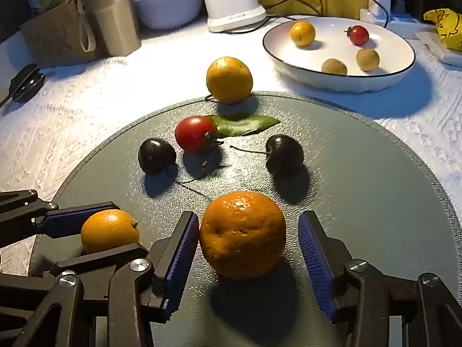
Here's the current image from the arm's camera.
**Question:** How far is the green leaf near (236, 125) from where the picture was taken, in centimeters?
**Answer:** 21.2 centimeters

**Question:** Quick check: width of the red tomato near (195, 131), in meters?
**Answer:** 0.031 meters

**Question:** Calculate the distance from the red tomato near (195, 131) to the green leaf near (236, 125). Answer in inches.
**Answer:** 1.7 inches

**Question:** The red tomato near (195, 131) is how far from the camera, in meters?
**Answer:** 0.180 meters

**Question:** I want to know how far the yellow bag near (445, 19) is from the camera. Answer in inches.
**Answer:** 9.7 inches

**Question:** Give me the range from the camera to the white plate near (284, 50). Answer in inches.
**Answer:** 11.6 inches

